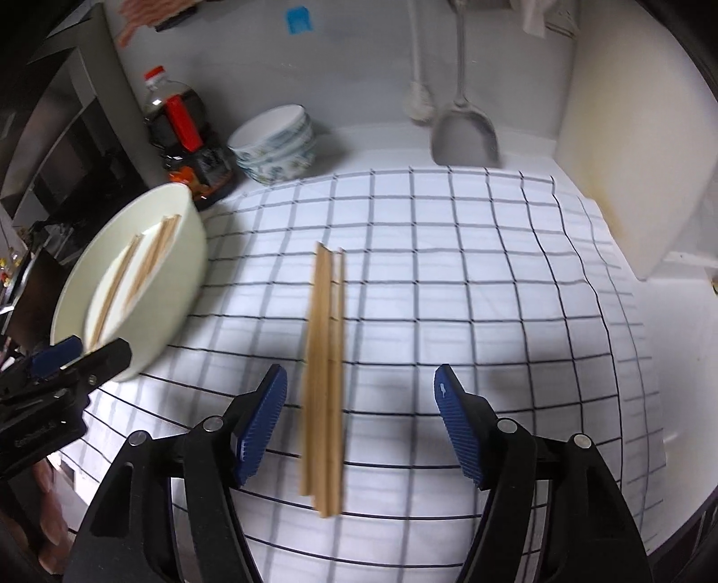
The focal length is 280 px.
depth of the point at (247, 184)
39.3 cm.
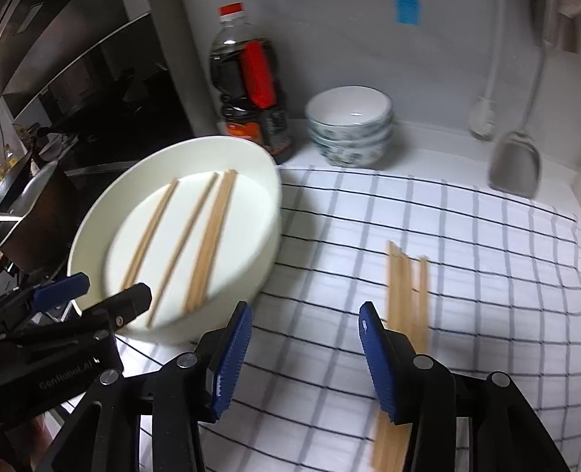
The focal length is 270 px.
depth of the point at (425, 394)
5.9 cm.
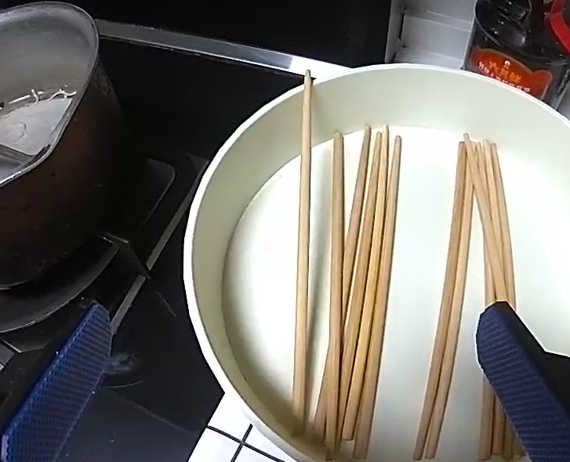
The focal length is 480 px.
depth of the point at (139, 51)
48.3 cm.
